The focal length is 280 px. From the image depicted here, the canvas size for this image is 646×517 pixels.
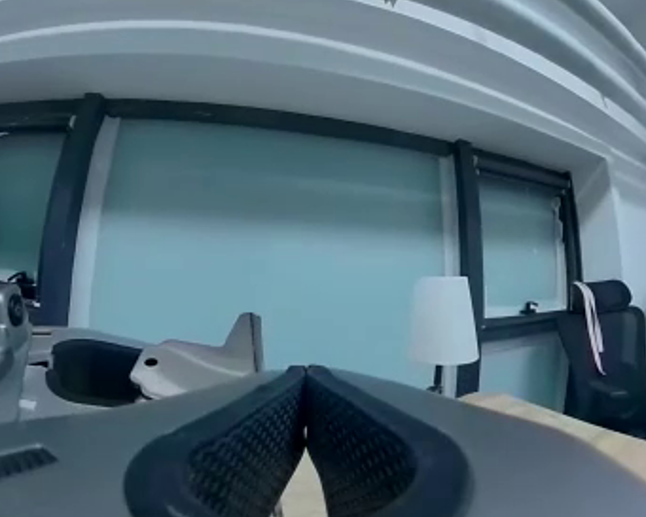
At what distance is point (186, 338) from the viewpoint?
3.186 feet

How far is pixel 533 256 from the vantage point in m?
1.441

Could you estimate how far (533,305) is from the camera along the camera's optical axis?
137.0 centimetres

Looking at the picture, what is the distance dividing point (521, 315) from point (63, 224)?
6.801ft

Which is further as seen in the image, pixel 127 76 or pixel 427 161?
pixel 427 161

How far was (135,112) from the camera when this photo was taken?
922 millimetres

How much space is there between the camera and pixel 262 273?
1.057 meters

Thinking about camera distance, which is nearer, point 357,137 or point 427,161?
point 357,137

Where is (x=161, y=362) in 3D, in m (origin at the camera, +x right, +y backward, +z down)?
(-0.098, -0.158, 0.066)

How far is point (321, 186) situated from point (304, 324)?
1.817 feet

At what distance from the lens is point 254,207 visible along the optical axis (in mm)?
1064

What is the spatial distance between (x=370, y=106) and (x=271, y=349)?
1.010 metres

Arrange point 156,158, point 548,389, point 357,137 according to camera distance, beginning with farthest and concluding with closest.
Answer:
point 548,389, point 357,137, point 156,158

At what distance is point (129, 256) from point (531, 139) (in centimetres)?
183.9

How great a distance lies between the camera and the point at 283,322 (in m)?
1.065

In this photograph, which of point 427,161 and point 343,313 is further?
point 427,161

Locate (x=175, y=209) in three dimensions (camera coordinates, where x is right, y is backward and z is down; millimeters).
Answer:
(-557, -986, -179)

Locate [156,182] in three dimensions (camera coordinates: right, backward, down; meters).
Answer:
(-0.642, -0.972, -0.283)

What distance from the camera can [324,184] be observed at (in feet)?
3.751

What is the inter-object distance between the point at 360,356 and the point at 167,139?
3.854 feet

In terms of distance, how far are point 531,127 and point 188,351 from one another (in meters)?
1.500

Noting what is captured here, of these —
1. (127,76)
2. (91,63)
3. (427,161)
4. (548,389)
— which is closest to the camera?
(91,63)

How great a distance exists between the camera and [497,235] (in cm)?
136.4
